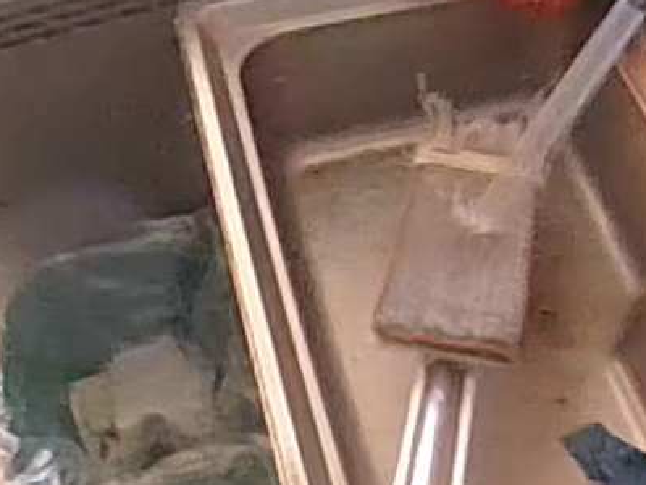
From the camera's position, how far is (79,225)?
4.295 feet

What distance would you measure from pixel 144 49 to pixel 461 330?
589 mm

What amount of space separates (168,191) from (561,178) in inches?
18.42

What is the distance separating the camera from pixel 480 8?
3.587ft

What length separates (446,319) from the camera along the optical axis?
747 mm

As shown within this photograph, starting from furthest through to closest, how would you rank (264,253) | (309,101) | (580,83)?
(309,101), (264,253), (580,83)

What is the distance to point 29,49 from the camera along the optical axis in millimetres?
1150

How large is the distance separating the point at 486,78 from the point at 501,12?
0.072 meters

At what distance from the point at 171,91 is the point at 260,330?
454 millimetres

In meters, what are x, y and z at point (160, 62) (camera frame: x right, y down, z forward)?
(-0.168, -0.193, 1.198)

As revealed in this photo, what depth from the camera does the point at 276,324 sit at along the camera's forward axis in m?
0.880

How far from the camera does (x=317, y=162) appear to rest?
3.884 ft

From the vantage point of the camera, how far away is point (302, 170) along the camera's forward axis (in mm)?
1183

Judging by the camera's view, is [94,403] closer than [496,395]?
No

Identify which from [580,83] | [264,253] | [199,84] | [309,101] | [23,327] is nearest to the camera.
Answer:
[580,83]

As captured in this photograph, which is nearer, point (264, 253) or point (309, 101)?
point (264, 253)

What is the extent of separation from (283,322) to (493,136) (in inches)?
10.61

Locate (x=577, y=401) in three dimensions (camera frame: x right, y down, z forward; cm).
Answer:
(24.2, 15.3, 98.4)

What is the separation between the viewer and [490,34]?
110.4 centimetres

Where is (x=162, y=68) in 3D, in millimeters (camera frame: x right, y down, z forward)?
(-168, -187, 1203)

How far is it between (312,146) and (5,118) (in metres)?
0.318

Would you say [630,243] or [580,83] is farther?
[630,243]

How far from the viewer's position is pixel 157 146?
1.268 meters
